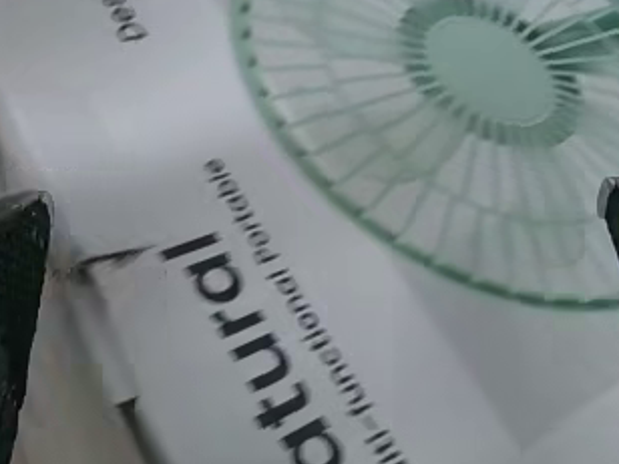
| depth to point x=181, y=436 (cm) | 9 |
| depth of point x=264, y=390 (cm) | 10 |
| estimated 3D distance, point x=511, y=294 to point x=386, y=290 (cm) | 2 |
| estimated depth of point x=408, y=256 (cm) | 11 |
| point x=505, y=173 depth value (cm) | 13 |
